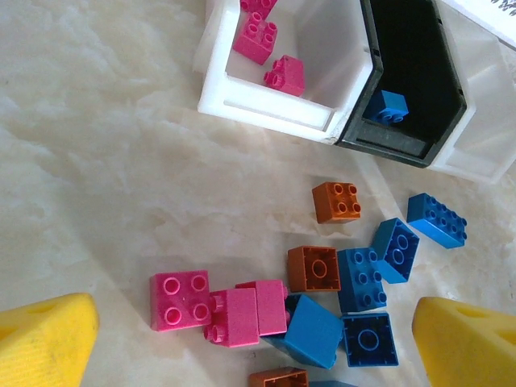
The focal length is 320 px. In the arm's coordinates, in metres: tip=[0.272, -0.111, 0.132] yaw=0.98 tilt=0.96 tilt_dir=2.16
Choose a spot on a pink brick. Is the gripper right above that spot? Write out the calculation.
Pink brick: at (180, 294)
Going straight down, the gripper lands at: (170, 319)
Offset right in the image ≈ 0.006 m
Offset up in the image ≈ 0.013 m
Image right, in the arm's axes = (cos(yaw), sin(yaw)) = (cos(0.98), sin(0.98)) = (0.557, 0.830)
Image up, in the arm's axes = (-sin(yaw), cos(yaw)) = (-0.830, 0.557)
Move = offset right × image right + offset up × image up = 0.006 × (0.557, 0.830) + 0.013 × (-0.830, 0.557) = (-0.007, 0.012) m
New position = tip + move = (0.272, -0.111) + (-0.007, 0.012) = (0.265, -0.099) m
Distance to move = √((-0.007)² + 0.012²) = 0.014 m
Lined up (within 0.02 m)? 0.014 < 0.02, so yes
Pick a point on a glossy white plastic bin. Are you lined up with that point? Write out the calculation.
Glossy white plastic bin: at (321, 32)
Going straight down, the gripper lands at: (170, 319)
Offset right in the image ≈ 0.108 m
Offset up in the image ≈ 0.252 m
Image right, in the arm's axes = (cos(yaw), sin(yaw)) = (cos(0.98), sin(0.98)) = (0.557, 0.830)
Image up, in the arm's axes = (-sin(yaw), cos(yaw)) = (-0.830, 0.557)
Move = offset right × image right + offset up × image up = 0.108 × (0.557, 0.830) + 0.252 × (-0.830, 0.557) = (-0.149, 0.230) m
New position = tip + move = (0.272, -0.111) + (-0.149, 0.230) = (0.123, 0.119) m
Distance to move = √((-0.149)² + 0.230²) = 0.274 m
Lined up (within 0.02 m)? 0.274 ≥ 0.02, so no
